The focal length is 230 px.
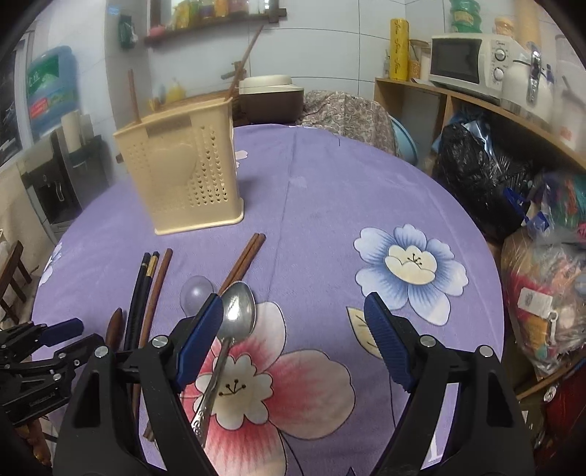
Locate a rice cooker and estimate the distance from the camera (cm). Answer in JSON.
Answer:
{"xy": [271, 95], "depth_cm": 64.3}

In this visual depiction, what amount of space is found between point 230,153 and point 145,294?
182 mm

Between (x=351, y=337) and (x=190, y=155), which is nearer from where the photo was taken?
(x=351, y=337)

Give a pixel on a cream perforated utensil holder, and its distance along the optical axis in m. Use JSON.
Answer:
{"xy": [187, 172], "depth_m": 0.229}

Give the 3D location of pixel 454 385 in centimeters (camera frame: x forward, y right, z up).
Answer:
(12.1, 13.5, -12.5)

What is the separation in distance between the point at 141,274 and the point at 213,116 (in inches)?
7.60

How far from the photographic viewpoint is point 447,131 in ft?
1.719

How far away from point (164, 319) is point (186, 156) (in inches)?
6.75

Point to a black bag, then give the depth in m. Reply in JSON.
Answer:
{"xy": [480, 176], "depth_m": 0.440}

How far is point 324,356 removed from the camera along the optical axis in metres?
0.159

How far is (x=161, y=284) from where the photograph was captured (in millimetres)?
212

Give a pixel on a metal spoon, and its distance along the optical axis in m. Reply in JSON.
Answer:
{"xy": [238, 308], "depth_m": 0.176}

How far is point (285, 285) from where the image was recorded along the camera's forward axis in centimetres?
21.5

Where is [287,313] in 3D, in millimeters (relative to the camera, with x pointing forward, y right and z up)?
(192, -6, -68)

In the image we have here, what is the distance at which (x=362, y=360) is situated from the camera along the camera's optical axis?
0.154 m

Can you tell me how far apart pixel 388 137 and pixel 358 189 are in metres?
0.615

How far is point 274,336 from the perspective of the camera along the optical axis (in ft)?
0.573

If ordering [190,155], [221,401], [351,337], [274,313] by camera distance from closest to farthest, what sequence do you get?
[221,401] → [351,337] → [274,313] → [190,155]

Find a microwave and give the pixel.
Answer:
(462, 59)

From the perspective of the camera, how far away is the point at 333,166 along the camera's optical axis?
16.14 inches

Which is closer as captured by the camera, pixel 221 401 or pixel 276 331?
pixel 221 401

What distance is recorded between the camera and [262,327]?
0.181 m

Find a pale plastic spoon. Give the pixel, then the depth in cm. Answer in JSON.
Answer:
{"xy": [196, 291], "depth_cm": 19.1}
